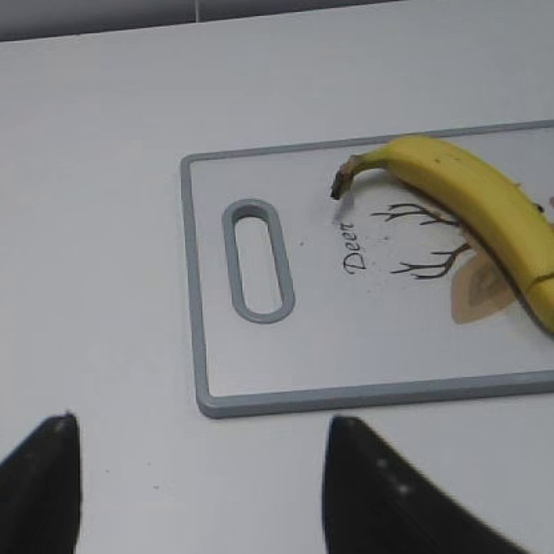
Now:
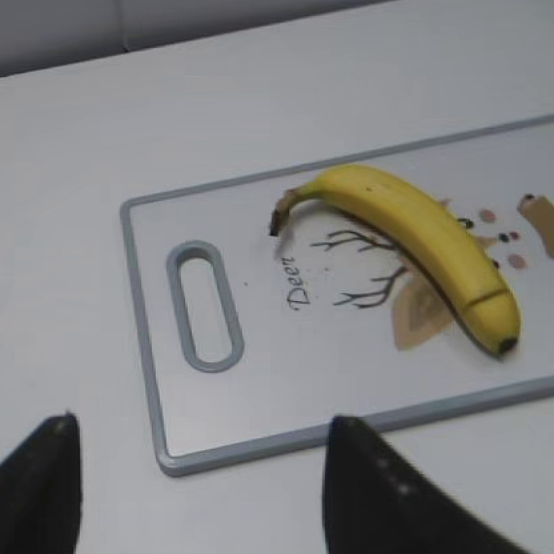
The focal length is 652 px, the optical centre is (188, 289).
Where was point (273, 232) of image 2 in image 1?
[335, 194]
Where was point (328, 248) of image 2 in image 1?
[389, 218]
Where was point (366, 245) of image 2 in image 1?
[430, 220]
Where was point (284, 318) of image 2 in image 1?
[338, 281]
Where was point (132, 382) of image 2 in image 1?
[177, 326]
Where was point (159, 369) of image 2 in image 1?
[206, 315]
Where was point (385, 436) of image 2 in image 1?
[433, 404]
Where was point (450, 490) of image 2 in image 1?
[498, 464]
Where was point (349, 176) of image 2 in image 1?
[418, 146]
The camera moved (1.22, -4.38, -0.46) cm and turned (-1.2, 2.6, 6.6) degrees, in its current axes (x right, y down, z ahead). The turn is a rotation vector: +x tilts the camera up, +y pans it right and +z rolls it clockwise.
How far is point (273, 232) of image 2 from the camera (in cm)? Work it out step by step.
Same point in image 1: (335, 194)
Lens distortion: small
Without the rotation = (335, 194) rotated by (1.2, -2.6, -6.6) degrees = (292, 166)
Parallax in y = 166 − 232 = -66 px
Pixels from centre = 166 − 289 = -123 px
Depth = (focal length × move down − pixels from centre × move ahead) ÷ parallax = (652 × (-4.38) − (-123) × (-0.46)) ÷ (-66) = (-2855.76 − 56.58) ÷ (-66) = -2912.34 ÷ (-66) = 44.1 cm
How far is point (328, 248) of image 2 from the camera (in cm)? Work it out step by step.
Same point in image 1: (389, 218)
Lens distortion: small
Without the rotation = (389, 218) rotated by (1.2, -2.6, -6.6) degrees = (347, 184)
Parallax in y = 184 − 248 = -64 px
Pixels from centre = 184 − 289 = -105 px
Depth = (focal length × move down − pixels from centre × move ahead) ÷ parallax = (652 × (-4.38) − (-105) × (-0.46)) ÷ (-64) = (-2855.76 − 48.3) ÷ (-64) = -2904.06 ÷ (-64) = 45.4 cm
